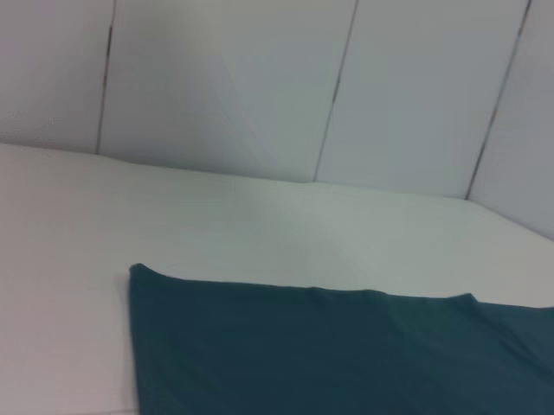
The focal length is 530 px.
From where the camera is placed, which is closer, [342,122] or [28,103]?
[28,103]

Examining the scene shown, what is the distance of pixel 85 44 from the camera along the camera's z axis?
80.0 centimetres

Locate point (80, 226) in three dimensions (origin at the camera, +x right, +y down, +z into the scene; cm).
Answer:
(-21.0, 1.6, 58.4)

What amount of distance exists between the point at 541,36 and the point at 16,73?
3.116ft

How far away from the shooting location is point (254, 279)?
54.6 centimetres

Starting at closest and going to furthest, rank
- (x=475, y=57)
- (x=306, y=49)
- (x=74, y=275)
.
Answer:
(x=74, y=275)
(x=306, y=49)
(x=475, y=57)

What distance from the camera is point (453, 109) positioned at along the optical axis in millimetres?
1089

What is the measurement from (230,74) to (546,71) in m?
0.620

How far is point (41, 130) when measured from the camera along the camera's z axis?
0.819 metres

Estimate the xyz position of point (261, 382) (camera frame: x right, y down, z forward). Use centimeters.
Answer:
(-0.7, 12.4, 38.1)

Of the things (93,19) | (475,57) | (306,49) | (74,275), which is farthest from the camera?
(475,57)

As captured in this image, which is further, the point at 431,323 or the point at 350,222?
the point at 350,222

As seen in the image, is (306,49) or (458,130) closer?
(306,49)

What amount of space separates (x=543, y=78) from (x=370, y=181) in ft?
1.261

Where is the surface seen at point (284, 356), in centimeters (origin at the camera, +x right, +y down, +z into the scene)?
(1.0, 11.6, 42.0)

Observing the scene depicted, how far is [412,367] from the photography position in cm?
44.6

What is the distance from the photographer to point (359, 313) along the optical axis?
1.714ft

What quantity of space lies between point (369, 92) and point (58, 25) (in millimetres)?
544

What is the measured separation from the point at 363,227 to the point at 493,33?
0.543m

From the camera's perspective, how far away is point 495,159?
1127 millimetres

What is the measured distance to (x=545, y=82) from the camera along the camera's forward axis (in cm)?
103.4

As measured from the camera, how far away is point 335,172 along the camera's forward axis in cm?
103.3

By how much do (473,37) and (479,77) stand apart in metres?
0.084
